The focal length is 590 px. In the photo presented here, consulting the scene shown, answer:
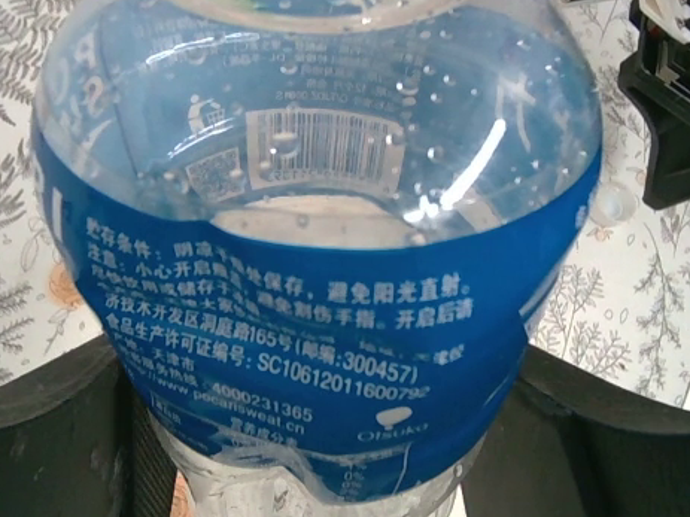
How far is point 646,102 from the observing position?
1.018ft

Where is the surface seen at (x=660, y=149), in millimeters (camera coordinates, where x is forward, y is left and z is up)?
(340, -180, 63)

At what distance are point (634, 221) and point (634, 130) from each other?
0.242ft

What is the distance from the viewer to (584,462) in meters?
0.07

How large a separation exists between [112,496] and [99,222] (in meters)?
0.06

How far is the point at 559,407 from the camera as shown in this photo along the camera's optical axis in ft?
0.26

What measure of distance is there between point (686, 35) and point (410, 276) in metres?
0.31

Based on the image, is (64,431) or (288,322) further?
(64,431)

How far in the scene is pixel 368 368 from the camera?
0.05 m

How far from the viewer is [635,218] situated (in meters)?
0.43

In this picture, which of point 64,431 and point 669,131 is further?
point 669,131

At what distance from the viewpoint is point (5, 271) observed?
333mm

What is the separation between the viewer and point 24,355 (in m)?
0.33

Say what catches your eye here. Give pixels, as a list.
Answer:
- blue-label bottle [316,242]

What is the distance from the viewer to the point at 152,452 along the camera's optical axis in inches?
4.43

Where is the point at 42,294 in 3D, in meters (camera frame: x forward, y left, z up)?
(0.335, 0.179, -0.021)

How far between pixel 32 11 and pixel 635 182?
0.44 meters

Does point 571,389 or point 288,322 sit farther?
point 571,389
